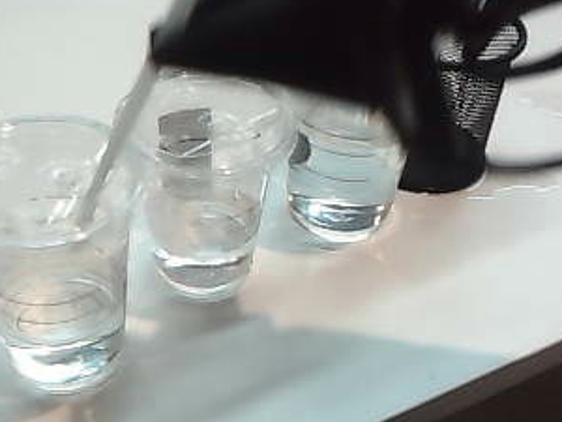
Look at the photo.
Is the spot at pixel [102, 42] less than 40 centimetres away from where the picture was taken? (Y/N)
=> N
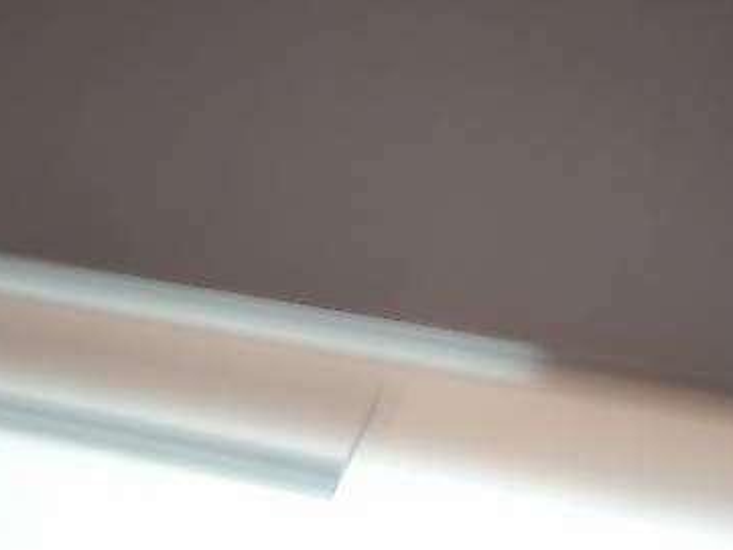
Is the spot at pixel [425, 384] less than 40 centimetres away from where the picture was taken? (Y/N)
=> N
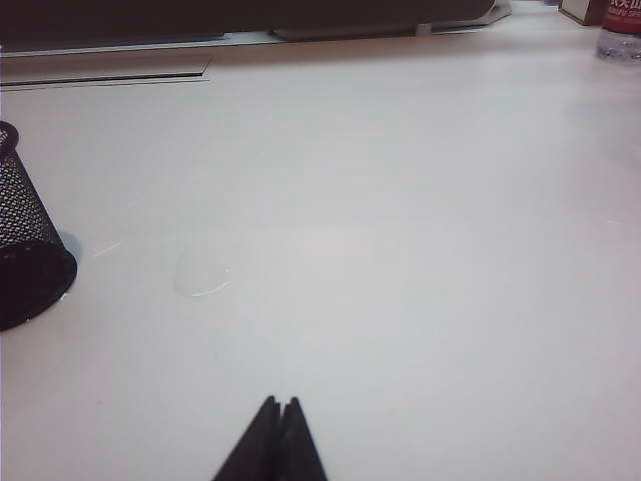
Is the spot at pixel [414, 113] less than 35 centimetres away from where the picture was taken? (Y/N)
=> N
